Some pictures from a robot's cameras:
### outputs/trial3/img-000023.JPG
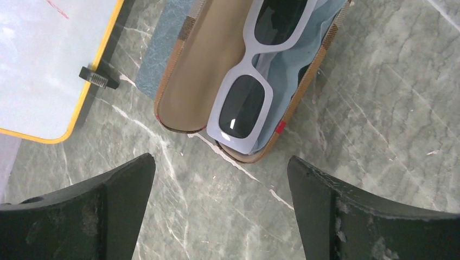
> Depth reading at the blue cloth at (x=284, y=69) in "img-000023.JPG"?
The camera is separated from the blue cloth at (x=284, y=69) in "img-000023.JPG" by 17.4 cm.
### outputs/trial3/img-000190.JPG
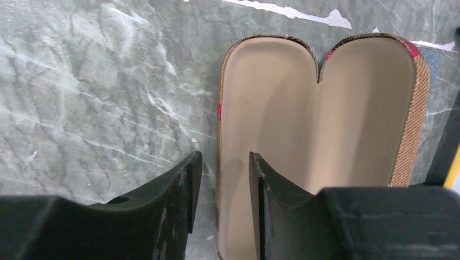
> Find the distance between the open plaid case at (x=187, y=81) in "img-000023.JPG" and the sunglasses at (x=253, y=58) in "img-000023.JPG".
The Euclidean distance from the open plaid case at (x=187, y=81) in "img-000023.JPG" to the sunglasses at (x=253, y=58) in "img-000023.JPG" measures 5.3 cm.
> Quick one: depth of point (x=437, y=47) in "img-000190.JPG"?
The estimated depth of point (x=437, y=47) in "img-000190.JPG" from the camera is 19.4 cm.
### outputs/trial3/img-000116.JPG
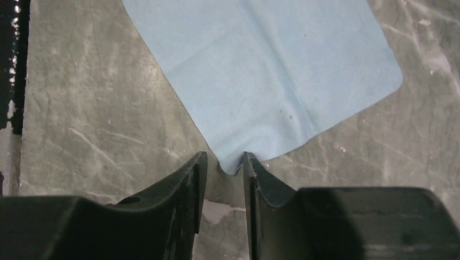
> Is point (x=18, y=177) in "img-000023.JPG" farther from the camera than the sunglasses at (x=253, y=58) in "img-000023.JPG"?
yes
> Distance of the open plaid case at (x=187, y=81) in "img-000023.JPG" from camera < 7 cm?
no
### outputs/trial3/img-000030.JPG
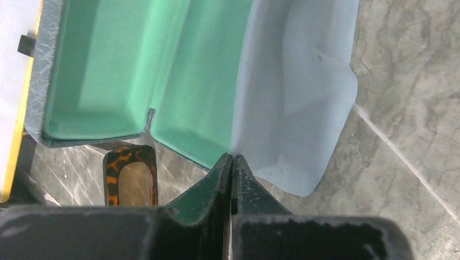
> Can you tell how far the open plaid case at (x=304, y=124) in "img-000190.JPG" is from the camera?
The range from the camera to the open plaid case at (x=304, y=124) in "img-000190.JPG" is 15.5 cm.
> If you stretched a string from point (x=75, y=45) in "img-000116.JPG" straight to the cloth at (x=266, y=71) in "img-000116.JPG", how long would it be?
The distance from point (x=75, y=45) in "img-000116.JPG" to the cloth at (x=266, y=71) in "img-000116.JPG" is 12.1 cm.
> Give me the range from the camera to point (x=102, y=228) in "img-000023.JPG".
Relative to the camera, point (x=102, y=228) in "img-000023.JPG" sits at a depth of 8.9 cm.
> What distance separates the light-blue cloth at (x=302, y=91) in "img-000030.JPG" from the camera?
In camera coordinates, the light-blue cloth at (x=302, y=91) in "img-000030.JPG" has a depth of 15.3 cm.
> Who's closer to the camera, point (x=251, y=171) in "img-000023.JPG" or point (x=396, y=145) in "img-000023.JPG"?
Out of point (x=251, y=171) in "img-000023.JPG" and point (x=396, y=145) in "img-000023.JPG", closest to the camera is point (x=396, y=145) in "img-000023.JPG".
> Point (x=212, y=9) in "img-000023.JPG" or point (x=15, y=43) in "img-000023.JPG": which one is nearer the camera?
Of point (x=212, y=9) in "img-000023.JPG" and point (x=15, y=43) in "img-000023.JPG", the one in front from the camera's view is point (x=212, y=9) in "img-000023.JPG".
